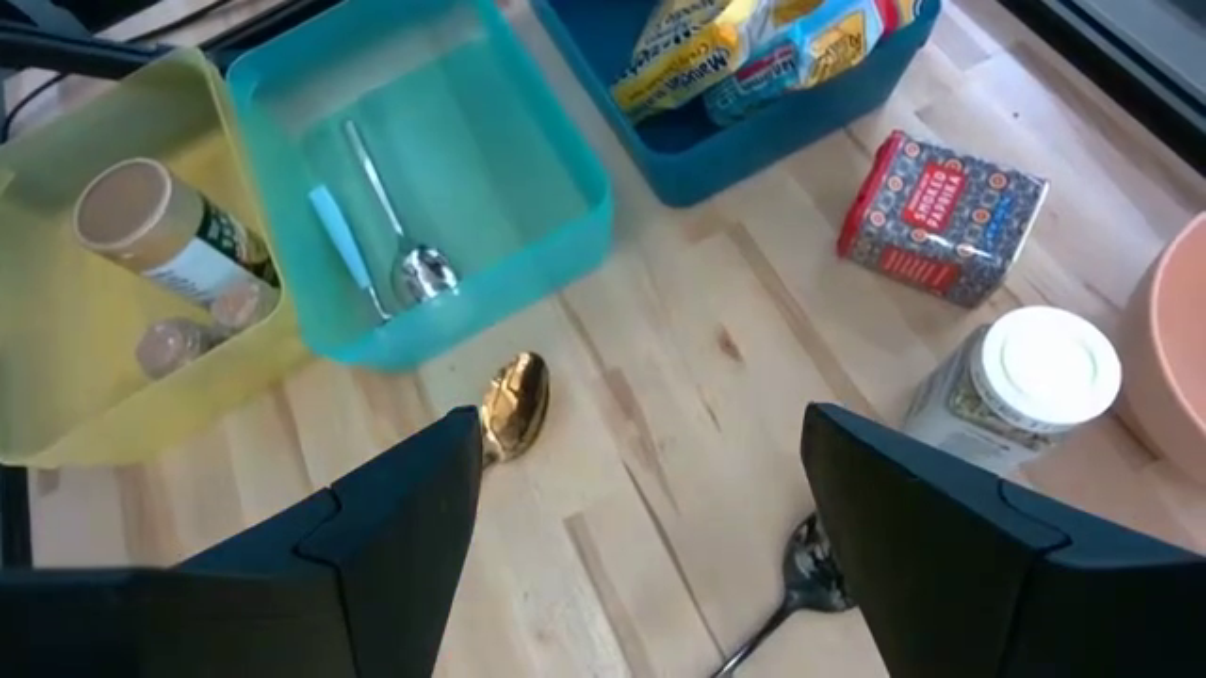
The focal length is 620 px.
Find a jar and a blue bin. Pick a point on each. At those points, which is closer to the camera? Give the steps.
Jar: pixel (1027, 383), depth ≈ 21.7 cm
Blue bin: pixel (698, 157), depth ≈ 33.7 cm
Comparison: 21.7 < 33.7
Closer to the camera: jar
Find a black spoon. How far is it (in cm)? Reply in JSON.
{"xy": [814, 582], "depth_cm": 29.1}
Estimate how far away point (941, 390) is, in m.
0.263
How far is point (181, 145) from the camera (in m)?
0.485
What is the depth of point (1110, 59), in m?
0.355
